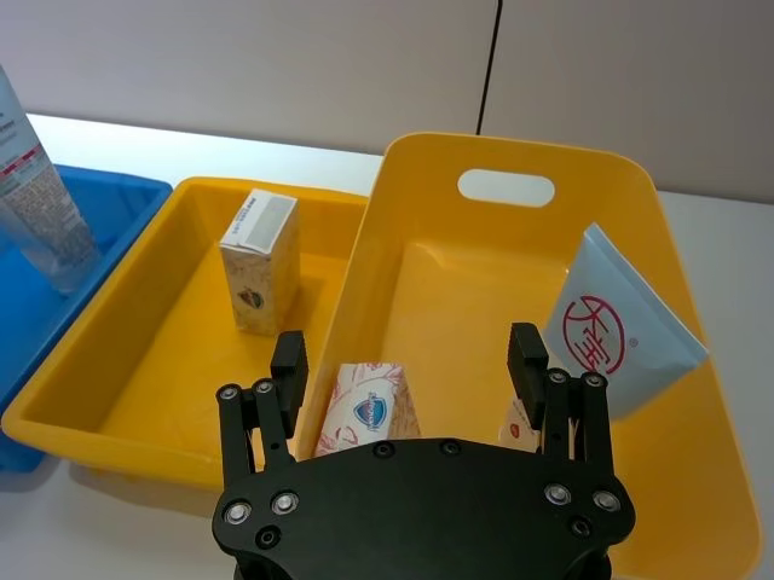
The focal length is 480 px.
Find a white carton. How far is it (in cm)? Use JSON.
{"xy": [259, 244], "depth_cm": 31.5}
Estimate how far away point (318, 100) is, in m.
0.530
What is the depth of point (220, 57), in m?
0.508
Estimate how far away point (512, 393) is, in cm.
36.7
